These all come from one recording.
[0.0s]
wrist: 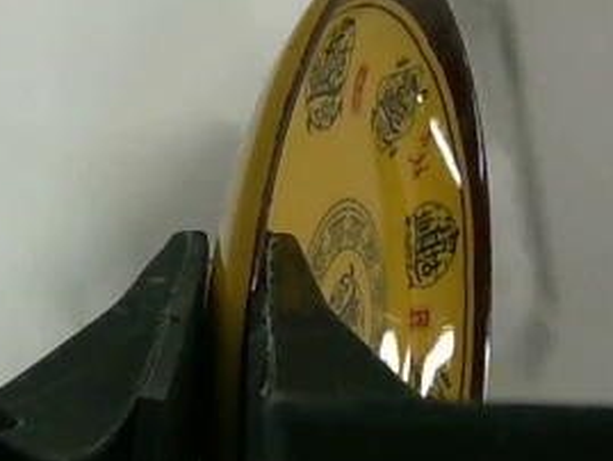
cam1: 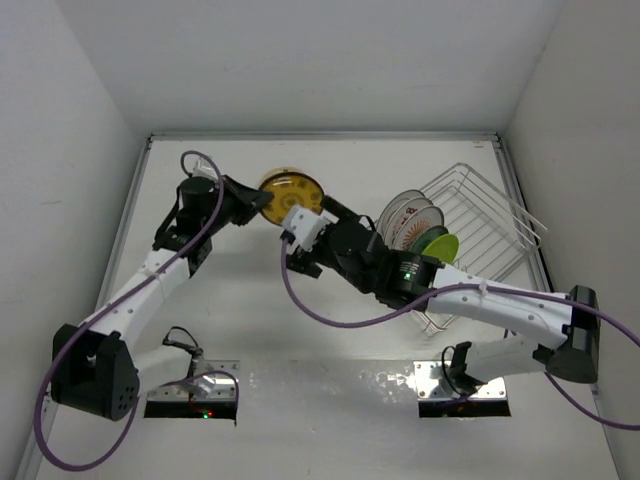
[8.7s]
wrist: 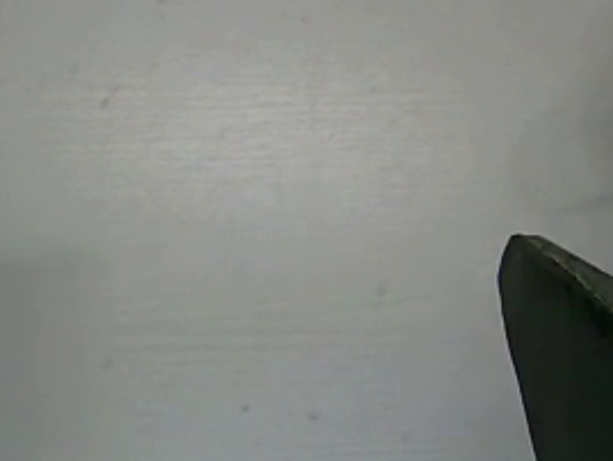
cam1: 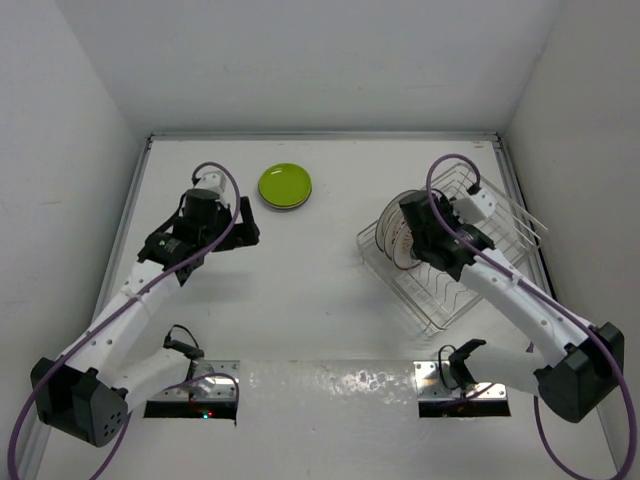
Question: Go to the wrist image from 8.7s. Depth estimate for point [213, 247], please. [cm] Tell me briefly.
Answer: Around 36.2 cm.

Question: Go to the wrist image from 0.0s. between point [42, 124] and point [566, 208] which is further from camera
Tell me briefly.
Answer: Point [566, 208] is more distant.

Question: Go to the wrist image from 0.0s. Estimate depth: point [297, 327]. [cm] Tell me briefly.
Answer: Its depth is about 10.1 cm.

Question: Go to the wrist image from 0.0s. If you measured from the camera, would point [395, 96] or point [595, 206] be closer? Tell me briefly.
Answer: It's point [395, 96].

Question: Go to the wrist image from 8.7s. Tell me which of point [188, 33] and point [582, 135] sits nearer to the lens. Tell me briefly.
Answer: Point [188, 33] is closest.

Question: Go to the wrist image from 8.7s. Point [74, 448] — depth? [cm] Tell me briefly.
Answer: Point [74, 448] sits about 34.6 cm away.

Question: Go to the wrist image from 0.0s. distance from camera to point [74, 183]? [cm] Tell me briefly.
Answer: Roughly 42.3 cm from the viewpoint.

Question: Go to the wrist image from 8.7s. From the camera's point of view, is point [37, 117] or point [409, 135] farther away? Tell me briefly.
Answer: My answer is point [409, 135].

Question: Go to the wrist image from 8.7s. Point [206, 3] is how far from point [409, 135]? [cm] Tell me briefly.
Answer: The distance is about 10.6 cm.

